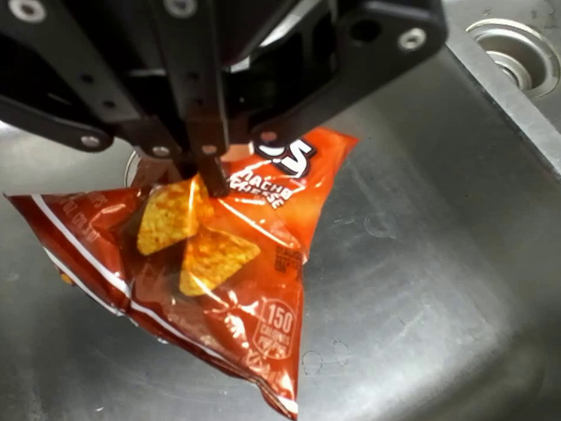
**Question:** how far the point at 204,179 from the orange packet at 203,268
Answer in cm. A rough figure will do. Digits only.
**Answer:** 3

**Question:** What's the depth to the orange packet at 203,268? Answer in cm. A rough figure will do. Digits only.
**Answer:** 15

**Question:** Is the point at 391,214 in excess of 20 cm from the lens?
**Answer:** Yes.

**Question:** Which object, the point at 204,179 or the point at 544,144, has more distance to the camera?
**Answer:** point at 544,144

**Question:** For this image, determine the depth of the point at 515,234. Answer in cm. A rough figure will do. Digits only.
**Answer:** 30

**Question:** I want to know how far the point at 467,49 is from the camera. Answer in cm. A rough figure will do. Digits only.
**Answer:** 29

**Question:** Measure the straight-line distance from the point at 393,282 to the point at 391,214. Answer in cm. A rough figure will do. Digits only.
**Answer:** 6

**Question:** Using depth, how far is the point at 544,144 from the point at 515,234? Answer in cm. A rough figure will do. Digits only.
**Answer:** 7

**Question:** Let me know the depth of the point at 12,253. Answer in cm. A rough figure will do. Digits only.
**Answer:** 33

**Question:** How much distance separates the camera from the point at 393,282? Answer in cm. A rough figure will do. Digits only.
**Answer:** 34

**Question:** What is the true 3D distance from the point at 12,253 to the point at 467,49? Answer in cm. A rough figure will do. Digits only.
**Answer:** 36

